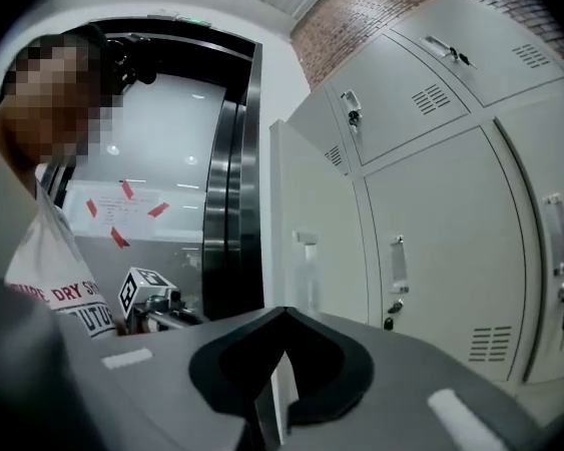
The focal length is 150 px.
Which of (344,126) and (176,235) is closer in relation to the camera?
(344,126)

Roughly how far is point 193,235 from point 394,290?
0.707 m

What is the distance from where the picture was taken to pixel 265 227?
1.792 feet

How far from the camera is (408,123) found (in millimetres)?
226

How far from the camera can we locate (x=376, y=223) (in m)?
0.285

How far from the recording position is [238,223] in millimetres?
495

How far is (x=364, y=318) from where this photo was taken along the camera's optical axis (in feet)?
0.821

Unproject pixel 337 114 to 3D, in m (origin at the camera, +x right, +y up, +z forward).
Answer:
(0.166, 0.350, 0.401)

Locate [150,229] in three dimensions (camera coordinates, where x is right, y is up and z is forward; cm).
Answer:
(-53.4, -0.7, 51.5)

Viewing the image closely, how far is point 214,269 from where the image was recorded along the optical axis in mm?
607

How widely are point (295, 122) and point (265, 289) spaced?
0.689 meters

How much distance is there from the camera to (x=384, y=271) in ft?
0.841

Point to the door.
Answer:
[307,232]

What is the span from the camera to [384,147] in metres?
0.277

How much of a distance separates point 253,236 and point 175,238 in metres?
0.351

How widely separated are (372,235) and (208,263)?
60.8 cm

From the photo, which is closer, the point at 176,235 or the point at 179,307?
the point at 179,307
